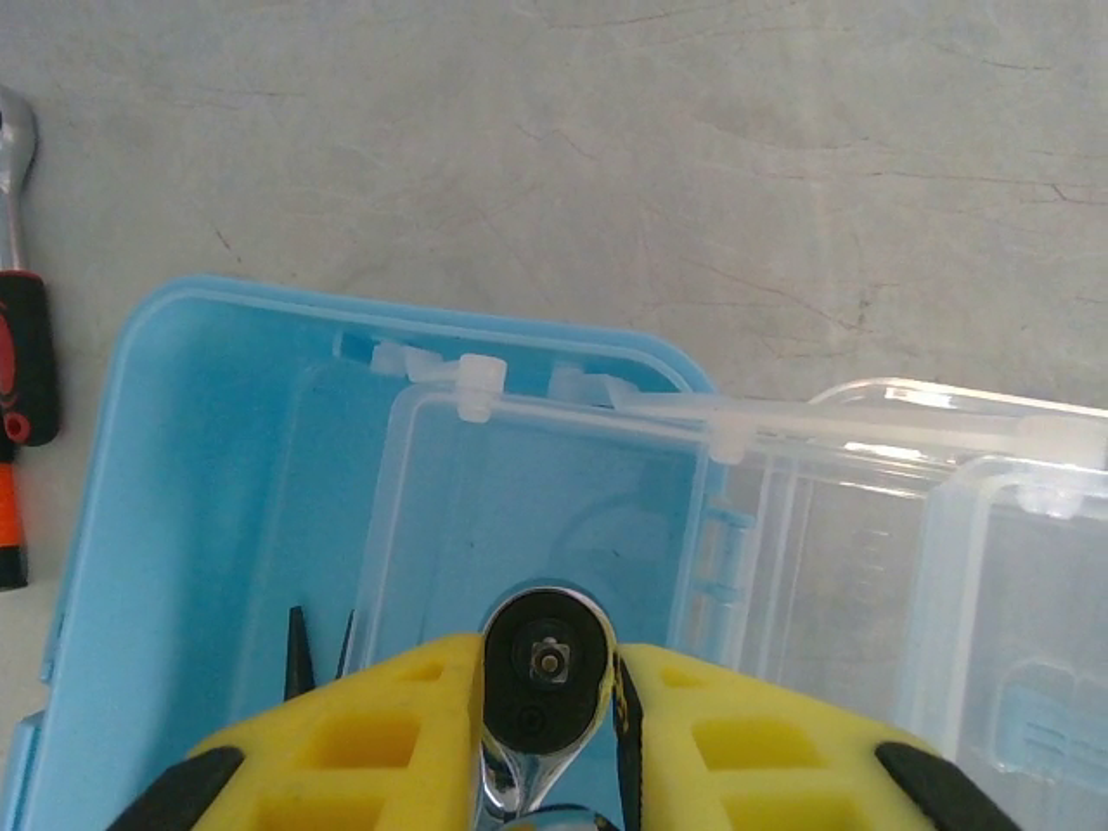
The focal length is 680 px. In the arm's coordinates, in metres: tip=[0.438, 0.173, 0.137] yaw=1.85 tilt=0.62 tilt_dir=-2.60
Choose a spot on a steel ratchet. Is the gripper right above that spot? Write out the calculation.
Steel ratchet: pixel (551, 650)
Where the gripper would land: (564, 664)
Error right in the image ≈ -0.002 m
Error up in the image ≈ 0.002 m
Image right, in the arm's axes = (cos(yaw), sin(yaw)) = (cos(1.85), sin(1.85)) = (-0.276, 0.961)
Image up, in the arm's axes = (-sin(yaw), cos(yaw)) = (-0.961, -0.276)
Move = error right × image right + error up × image up = -0.002 × (-0.276, 0.961) + 0.002 × (-0.961, -0.276) = (-0.001, -0.002) m
Goal = tip + move = (0.438, 0.173) + (-0.001, -0.002) = (0.437, 0.171) m
Length of the move = √((-0.001)² + (-0.002)²) = 0.002 m
Lined up (within 0.02 m)? 0.002 < 0.02, so yes
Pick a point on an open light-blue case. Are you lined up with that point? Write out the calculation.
Open light-blue case: pixel (208, 468)
Where the gripper would land: (564, 664)
Error right in the image ≈ -0.124 m
Error up in the image ≈ 0.037 m
Image right, in the arm's axes = (cos(yaw), sin(yaw)) = (cos(1.85), sin(1.85)) = (-0.276, 0.961)
Image up, in the arm's axes = (-sin(yaw), cos(yaw)) = (-0.961, -0.276)
Move = error right × image right + error up × image up = -0.124 × (-0.276, 0.961) + 0.037 × (-0.961, -0.276) = (-0.001, -0.129) m
Goal = tip + move = (0.438, 0.173) + (-0.001, -0.129) = (0.437, 0.044) m
Length of the move = √((-0.001)² + (-0.129)²) = 0.129 m
Lined up (within 0.02 m)? 0.129 ≥ 0.02, so no
